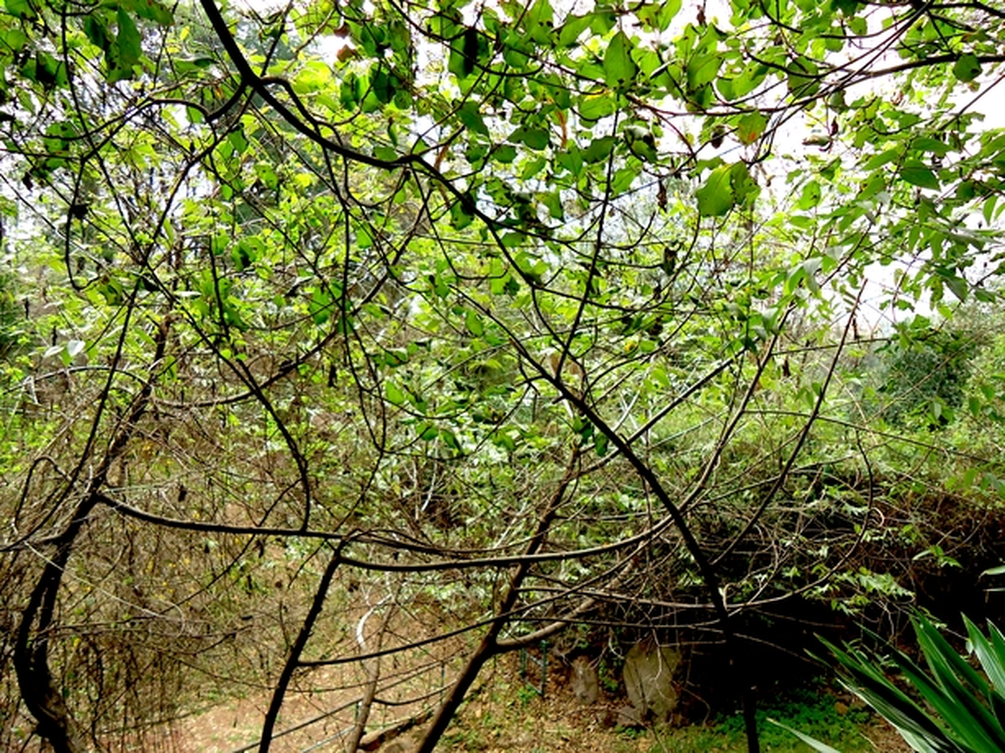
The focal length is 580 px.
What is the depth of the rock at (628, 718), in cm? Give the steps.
Opposite edges: (616, 722), (645, 722)
Real size ≈ 23.4 cm
Apparent size = 645 - 616 = 29 px
Distance = focal length × real size / apparent size = 580 × 23.4 / 29 = 468.0 cm
